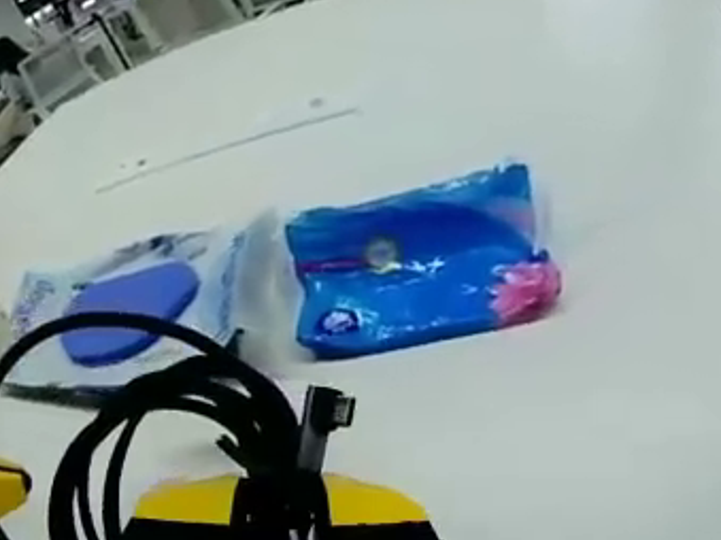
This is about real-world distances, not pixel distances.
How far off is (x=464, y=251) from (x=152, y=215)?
264mm

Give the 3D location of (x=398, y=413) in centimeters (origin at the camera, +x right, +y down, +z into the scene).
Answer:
(1.8, 6.1, 18.5)

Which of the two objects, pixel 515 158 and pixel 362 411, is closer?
pixel 362 411

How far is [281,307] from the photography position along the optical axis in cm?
23.2

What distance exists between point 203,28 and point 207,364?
77.21 inches

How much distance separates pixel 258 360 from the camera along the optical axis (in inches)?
8.69

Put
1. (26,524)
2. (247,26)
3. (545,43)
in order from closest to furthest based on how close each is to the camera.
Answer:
(26,524), (545,43), (247,26)

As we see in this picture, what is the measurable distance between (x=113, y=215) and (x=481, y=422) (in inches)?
14.26

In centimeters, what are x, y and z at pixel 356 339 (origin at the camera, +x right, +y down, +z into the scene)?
(-0.2, 3.2, 21.0)

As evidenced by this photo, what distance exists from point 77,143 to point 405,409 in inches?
26.16

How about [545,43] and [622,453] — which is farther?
[545,43]

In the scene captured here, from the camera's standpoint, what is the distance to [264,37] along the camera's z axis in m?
0.69

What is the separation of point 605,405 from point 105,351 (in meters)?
0.26

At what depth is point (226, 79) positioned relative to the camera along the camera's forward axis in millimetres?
564

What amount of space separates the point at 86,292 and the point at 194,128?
25.5 cm

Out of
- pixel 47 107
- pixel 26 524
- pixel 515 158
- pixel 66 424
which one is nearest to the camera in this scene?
pixel 26 524

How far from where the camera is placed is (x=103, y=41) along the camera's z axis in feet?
9.25

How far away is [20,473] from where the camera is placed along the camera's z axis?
9.9cm

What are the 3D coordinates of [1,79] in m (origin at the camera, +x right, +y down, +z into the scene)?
(-2.253, -1.295, 2.017)

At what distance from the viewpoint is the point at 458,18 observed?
20.77 inches

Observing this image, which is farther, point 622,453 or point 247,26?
point 247,26

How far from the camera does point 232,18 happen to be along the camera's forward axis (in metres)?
1.62

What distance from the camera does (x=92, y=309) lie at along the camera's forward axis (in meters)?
0.26
